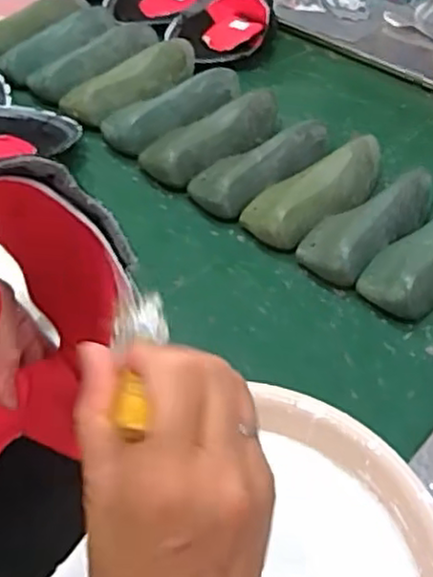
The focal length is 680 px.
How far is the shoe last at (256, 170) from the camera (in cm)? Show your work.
Edge pixels: (201, 208), (321, 123)
Real size ≈ 20.7 cm
Size in pixels = √((321 − 201)² + (208 − 123)²) = 147 px
Distance = focal length × real size ÷ size in pixels = 680 × 20.7 ÷ 147 = 95.8 cm
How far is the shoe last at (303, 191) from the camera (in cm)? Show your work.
Edge pixels: (248, 232), (379, 144)
Real size ≈ 21.3 cm
Size in pixels = √((379 − 248)² + (232 − 144)²) = 158 px
Distance = focal length × real size ÷ size in pixels = 680 × 21.3 ÷ 158 = 91.7 cm
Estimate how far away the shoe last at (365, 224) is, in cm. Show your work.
Edge pixels: (313, 273), (429, 173)
Real size ≈ 19.8 cm
Size in pixels = √((429 − 313)² + (273 − 173)²) = 153 px
Distance = focal length × real size ÷ size in pixels = 680 × 19.8 ÷ 153 = 88.0 cm
